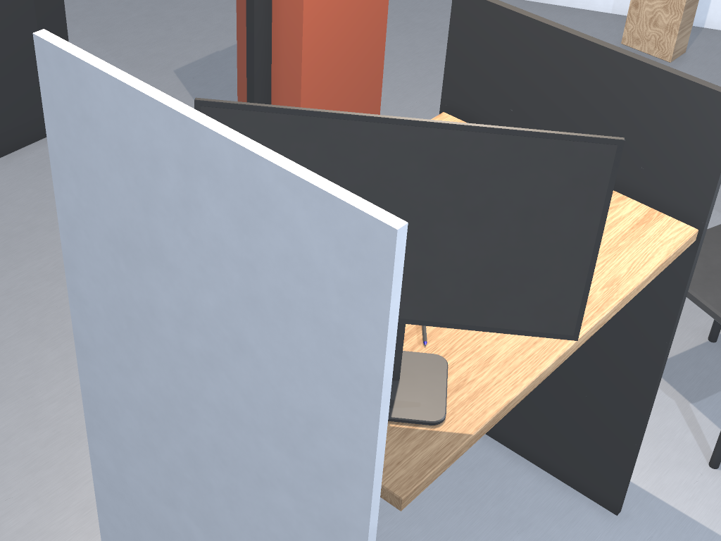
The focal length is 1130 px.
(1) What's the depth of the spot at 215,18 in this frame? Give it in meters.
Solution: 5.03
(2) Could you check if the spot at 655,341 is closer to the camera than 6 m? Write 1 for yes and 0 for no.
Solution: 1
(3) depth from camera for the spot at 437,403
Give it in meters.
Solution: 1.90
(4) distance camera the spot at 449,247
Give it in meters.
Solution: 1.74
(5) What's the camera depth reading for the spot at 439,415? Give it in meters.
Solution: 1.87
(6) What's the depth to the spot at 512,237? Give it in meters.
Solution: 1.72
